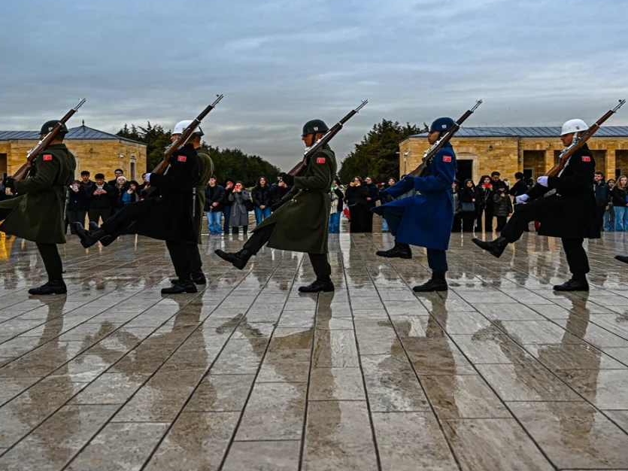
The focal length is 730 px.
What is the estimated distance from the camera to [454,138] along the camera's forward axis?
153 feet

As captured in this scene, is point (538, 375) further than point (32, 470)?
Yes

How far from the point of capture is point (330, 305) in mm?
6992

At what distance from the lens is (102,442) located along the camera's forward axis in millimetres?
3183

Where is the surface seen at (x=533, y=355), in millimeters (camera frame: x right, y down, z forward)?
(1444, 789, 4710)

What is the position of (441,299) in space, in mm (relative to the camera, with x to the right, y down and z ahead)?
(1278, 646, 7242)

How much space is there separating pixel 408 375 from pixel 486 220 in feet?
63.2

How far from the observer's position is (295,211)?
7.91 meters

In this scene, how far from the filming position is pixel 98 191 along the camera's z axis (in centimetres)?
1939

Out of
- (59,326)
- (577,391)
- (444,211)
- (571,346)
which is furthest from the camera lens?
(444,211)

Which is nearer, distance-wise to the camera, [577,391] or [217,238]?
[577,391]

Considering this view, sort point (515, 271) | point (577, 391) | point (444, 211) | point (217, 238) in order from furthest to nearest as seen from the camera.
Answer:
1. point (217, 238)
2. point (515, 271)
3. point (444, 211)
4. point (577, 391)

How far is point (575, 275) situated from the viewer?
7784 millimetres

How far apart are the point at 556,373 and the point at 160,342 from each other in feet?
9.11

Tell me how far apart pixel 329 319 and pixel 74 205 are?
14.5 metres

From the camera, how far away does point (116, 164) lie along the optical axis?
1894 inches

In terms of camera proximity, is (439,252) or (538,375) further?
(439,252)

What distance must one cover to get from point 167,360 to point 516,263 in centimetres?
731

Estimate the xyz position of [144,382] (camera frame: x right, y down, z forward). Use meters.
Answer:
(-0.96, 0.83, 4.19)

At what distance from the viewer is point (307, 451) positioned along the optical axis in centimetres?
301

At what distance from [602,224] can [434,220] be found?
50.0ft

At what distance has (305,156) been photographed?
8.00m

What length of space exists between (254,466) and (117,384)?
156cm
